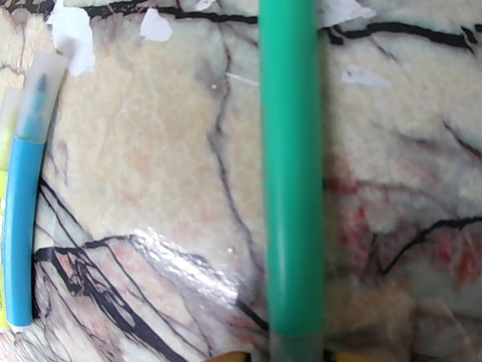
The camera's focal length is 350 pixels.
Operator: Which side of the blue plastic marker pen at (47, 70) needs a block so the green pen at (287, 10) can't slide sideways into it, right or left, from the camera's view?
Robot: right
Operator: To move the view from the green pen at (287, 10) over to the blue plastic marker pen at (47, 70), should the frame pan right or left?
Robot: left
